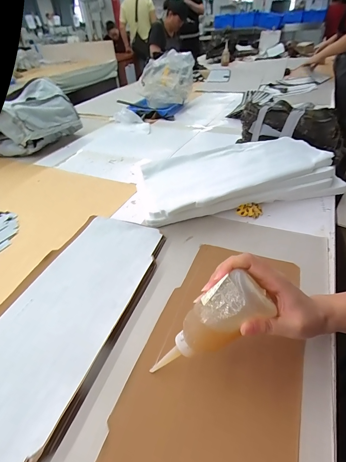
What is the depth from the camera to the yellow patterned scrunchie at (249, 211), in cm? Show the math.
Edge pixels: (236, 209), (262, 213)
Physical size across the view ≈ 5.7 cm
Apparent size = √((262 - 236)² + (213 - 209)²) = 26 px
Focal length ≈ 250 px
Distance = focal length × physical size / apparent size = 250 × 5.7 / 26 = 54.8 cm
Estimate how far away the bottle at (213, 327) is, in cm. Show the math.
Edge pixels: (149, 371), (270, 299)
Physical size across the view ≈ 15.9 cm
Apparent size = √((270 - 149)² + (371 - 299)²) = 141 px
Distance = focal length × physical size / apparent size = 250 × 15.9 / 141 = 28.2 cm
